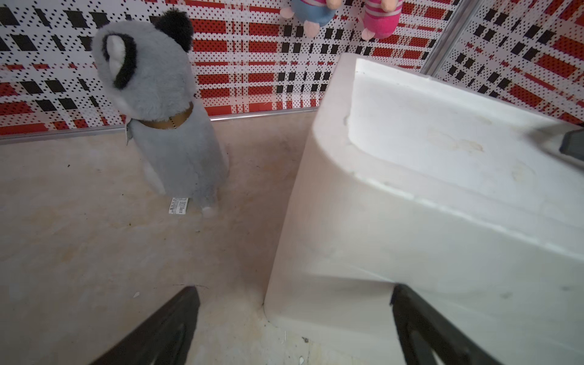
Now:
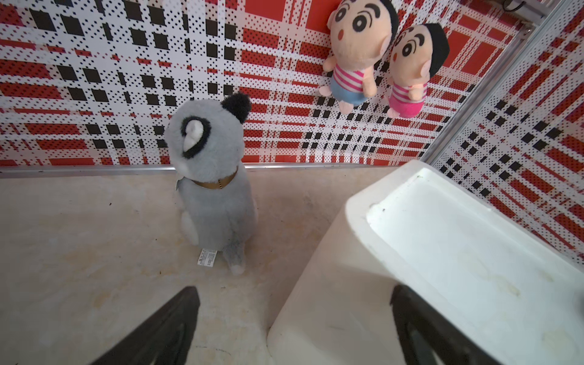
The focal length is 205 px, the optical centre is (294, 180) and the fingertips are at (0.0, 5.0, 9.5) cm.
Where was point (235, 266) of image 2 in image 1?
[206, 208]
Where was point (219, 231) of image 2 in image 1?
[183, 175]
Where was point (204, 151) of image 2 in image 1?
[137, 77]
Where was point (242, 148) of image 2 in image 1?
[192, 81]
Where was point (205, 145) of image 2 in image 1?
[136, 70]
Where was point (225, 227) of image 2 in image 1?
[189, 171]
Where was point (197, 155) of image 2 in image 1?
[130, 84]
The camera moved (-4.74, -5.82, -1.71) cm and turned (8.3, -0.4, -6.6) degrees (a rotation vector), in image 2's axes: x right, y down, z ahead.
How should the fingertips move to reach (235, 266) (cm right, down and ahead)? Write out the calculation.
In image 1: (206, 208)
Lens distortion: small, but non-square pixels can throw off triangulation
Depth by eye: about 32.4 cm
Right of the camera: about -9.4 cm
Down from the camera: about 12.8 cm
Offset = (right, down, depth) - fingertips = (-9.4, 12.8, 32.4) - (0.0, 5.0, 9.5) = (-9.4, 7.8, 22.9) cm
Is that point where the fingertips would close? no
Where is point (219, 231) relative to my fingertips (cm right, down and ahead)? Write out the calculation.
In image 1: (183, 175)
Lens distortion: small, but non-square pixels can throw off triangulation
Depth by eye: about 33.0 cm
Right of the camera: about -12.2 cm
Down from the camera: about 7.7 cm
Offset = (right, down, depth) - fingertips = (-12.2, 7.7, 33.0) - (0.0, 5.0, 9.5) = (-12.2, 2.7, 23.5) cm
Is that point where the fingertips would close? no
